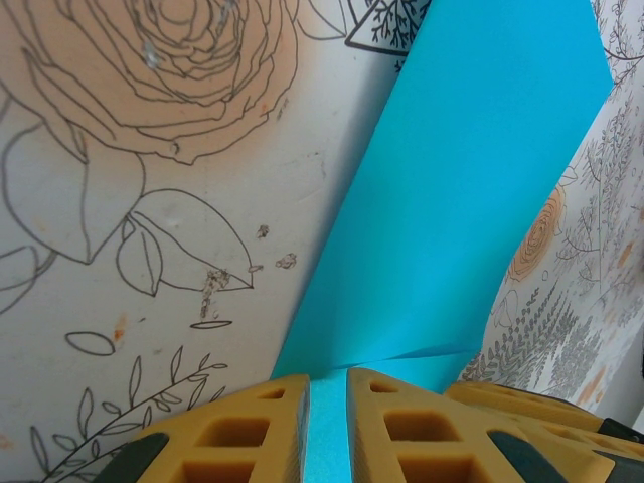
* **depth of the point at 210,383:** 0.075 metres
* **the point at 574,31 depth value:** 0.111 metres
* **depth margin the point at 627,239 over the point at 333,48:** 0.192 metres
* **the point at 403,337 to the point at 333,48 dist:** 0.081 metres
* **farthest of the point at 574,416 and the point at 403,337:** The point at 574,416
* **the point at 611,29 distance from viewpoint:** 0.129 metres
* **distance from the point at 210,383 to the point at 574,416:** 0.142 metres
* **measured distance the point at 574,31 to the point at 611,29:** 0.032 metres
